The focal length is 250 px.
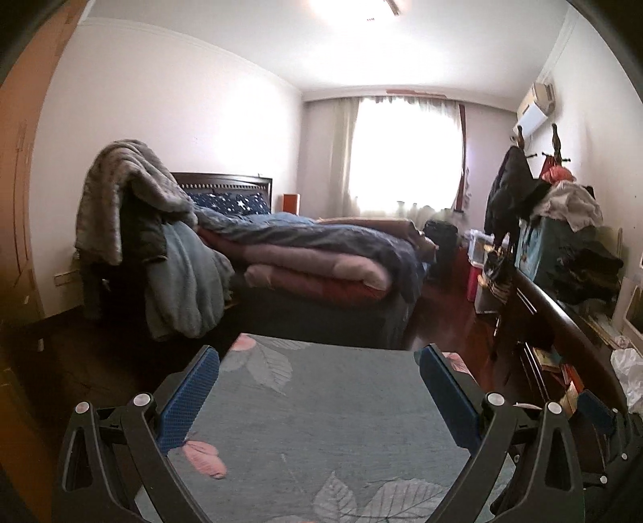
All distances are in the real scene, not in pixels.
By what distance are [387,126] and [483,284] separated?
2.424 meters

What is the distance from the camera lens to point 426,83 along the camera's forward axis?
2279 millimetres

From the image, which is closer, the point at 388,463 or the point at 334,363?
the point at 388,463

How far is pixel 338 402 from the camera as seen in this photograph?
41.3 cm

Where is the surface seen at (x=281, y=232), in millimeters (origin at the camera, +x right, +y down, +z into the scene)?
(-141, -169, 935)

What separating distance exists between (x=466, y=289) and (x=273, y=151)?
3.126m

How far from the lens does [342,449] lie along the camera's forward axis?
31.0 cm

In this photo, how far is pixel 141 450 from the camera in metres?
0.042

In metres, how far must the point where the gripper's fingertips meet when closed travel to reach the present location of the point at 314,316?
0.739

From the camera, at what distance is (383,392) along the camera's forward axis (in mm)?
443

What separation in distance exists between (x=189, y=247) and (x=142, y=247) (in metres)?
0.199

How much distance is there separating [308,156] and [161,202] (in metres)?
3.382

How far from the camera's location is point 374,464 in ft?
0.922

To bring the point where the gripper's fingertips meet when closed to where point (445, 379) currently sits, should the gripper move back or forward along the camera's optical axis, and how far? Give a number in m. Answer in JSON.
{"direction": "back", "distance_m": 0.046}

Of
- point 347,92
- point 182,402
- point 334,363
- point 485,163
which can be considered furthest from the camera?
point 347,92

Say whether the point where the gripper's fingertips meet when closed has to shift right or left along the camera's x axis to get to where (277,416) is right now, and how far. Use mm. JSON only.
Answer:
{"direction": "left", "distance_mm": 69}

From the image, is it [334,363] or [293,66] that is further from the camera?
[293,66]

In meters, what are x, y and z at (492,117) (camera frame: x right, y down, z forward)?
(2.354, -2.139, 2.143)

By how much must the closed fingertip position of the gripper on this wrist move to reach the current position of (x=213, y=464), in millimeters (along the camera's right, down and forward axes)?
(-149, 236, 123)

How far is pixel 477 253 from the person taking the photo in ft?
7.191

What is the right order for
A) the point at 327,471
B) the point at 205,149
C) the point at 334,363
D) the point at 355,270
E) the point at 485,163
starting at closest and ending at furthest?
the point at 327,471 < the point at 334,363 < the point at 355,270 < the point at 205,149 < the point at 485,163

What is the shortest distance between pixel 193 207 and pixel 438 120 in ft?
10.733

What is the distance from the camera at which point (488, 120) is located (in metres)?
2.196

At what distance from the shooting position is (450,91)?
222.9 centimetres

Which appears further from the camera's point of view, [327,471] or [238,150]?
[238,150]

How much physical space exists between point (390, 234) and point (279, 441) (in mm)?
774

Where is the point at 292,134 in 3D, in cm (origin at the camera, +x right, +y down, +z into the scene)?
(-38.2, -216.4, 331.4)
